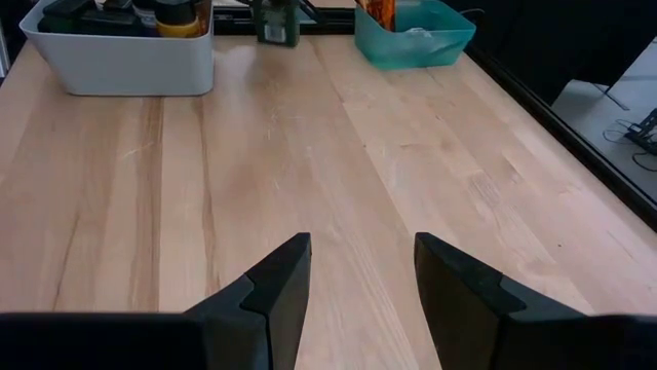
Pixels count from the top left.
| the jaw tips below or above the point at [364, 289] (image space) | Above. |
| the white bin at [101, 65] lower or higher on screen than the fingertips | Higher. |
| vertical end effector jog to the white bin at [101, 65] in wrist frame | 5.4 centimeters up. |
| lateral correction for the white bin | 28.1 centimeters left. |
